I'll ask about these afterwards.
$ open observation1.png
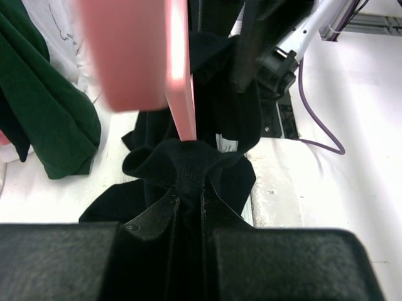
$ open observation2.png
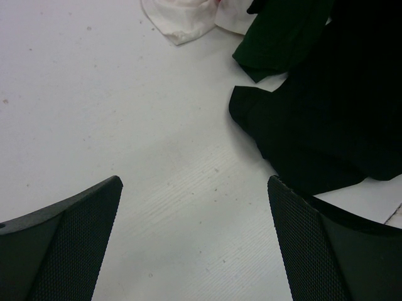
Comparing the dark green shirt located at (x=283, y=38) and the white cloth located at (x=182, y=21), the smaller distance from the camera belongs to the dark green shirt.
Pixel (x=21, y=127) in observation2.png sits 0.333 m from the camera.
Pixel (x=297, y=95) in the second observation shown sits 0.402 m from the camera.
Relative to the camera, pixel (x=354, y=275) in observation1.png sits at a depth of 0.029 m.
